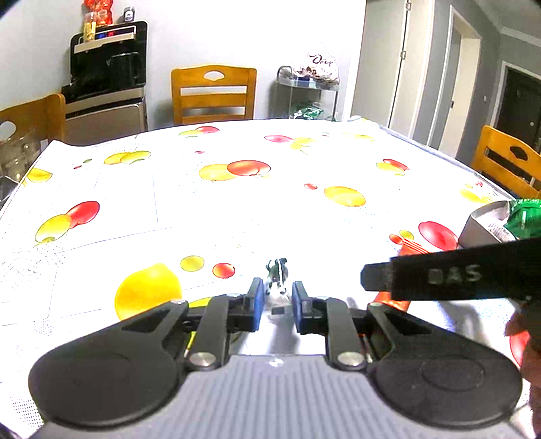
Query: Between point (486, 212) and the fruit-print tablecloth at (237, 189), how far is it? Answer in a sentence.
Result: I get 34.9 cm.
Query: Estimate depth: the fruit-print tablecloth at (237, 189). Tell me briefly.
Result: 29.1 cm or so.
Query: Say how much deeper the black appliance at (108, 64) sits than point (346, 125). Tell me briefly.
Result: Looks like 11.6 cm.
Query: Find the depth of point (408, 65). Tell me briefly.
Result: Close to 177.1 cm.
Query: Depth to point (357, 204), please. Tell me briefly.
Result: Around 28.8 cm.
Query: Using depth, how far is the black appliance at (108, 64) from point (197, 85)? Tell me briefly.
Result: ~46.9 cm
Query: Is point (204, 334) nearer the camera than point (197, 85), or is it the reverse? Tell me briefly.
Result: Should be point (204, 334).
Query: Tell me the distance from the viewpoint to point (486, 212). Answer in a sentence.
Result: The depth is 26.1 cm.
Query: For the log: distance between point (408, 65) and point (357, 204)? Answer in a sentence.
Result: It comes to 242.5 cm.
